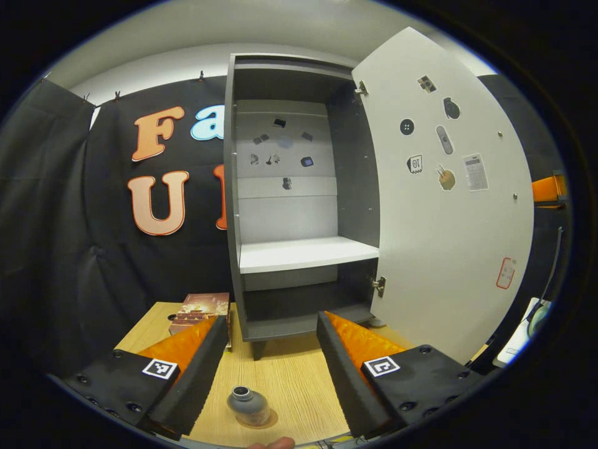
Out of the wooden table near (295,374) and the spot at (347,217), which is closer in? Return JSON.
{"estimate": "wooden table near (295,374)"}
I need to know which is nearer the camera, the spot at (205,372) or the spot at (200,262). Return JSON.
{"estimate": "spot at (205,372)"}
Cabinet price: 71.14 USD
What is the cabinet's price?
71.14 USD
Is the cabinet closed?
No, it's open.
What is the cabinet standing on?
A light wooden surface.
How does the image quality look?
It's fairly clear and well lit, with strong fisheye distortion and dark edges.
